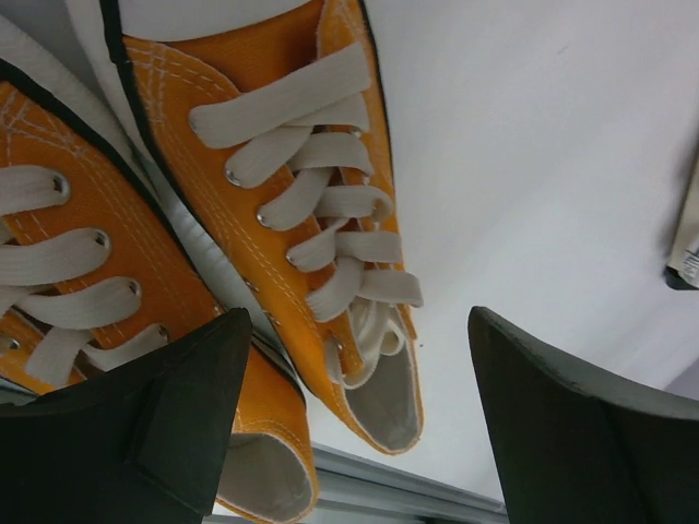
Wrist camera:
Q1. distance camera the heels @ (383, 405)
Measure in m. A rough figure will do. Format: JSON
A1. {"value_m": 0.21}

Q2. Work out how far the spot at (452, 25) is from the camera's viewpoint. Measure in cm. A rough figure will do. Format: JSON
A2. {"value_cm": 19}

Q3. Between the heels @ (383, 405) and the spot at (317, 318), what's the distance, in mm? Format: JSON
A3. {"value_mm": 91}

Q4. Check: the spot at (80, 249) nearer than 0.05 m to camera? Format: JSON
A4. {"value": false}

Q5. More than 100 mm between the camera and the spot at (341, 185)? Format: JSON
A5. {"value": true}

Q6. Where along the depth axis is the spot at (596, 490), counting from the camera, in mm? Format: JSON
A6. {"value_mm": 69}

